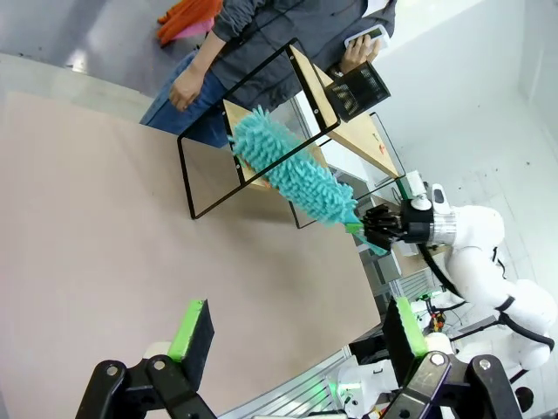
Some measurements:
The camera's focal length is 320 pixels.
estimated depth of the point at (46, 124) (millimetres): 439
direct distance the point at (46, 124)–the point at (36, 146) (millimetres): 53
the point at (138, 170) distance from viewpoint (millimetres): 577
